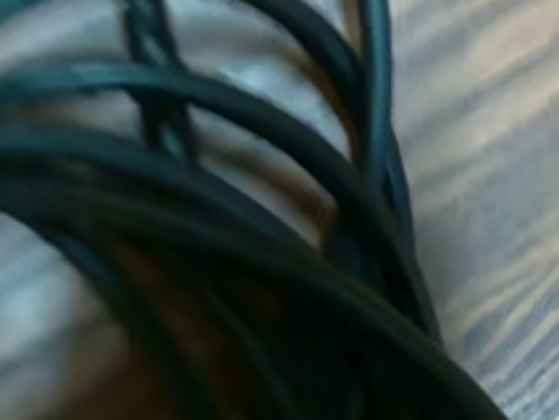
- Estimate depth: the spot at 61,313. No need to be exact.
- Close to 12 cm.
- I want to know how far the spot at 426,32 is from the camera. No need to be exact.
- About 13 cm from the camera.
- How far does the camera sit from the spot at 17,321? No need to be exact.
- It's about 12 cm away.
